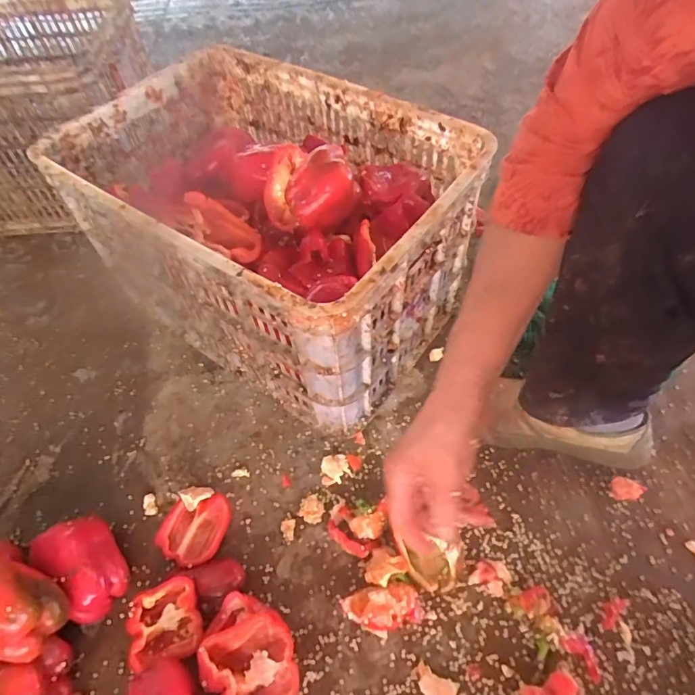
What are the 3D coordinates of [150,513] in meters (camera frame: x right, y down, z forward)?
(-0.257, 0.216, 0.624)

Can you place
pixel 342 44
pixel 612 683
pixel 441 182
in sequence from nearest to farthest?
pixel 612 683
pixel 441 182
pixel 342 44

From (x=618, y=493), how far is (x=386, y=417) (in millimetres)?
313

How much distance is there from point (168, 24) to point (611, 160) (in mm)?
1489

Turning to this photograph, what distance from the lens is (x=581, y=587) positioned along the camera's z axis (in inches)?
21.90

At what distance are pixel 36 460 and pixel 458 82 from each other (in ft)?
4.222

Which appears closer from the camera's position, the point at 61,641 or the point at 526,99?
the point at 61,641

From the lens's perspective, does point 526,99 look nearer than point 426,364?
No

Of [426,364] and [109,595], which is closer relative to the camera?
[109,595]

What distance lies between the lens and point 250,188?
2.094ft

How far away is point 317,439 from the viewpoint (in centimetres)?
67.8

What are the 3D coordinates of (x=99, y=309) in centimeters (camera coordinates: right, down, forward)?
(-43.7, -6.6, 84.3)

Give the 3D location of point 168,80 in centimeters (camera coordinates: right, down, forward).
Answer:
(-26.0, -38.9, 69.6)

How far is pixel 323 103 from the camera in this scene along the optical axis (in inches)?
28.46

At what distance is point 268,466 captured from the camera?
0.659 meters

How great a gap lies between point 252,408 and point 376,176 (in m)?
0.371

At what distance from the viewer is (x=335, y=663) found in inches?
20.59

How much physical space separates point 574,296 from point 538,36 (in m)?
1.366

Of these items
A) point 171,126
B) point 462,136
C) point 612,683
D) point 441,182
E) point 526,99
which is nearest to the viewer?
point 612,683

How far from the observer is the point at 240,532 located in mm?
611

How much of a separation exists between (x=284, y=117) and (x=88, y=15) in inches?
14.71

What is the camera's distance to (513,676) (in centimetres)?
50.8

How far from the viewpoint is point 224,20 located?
4.818 ft
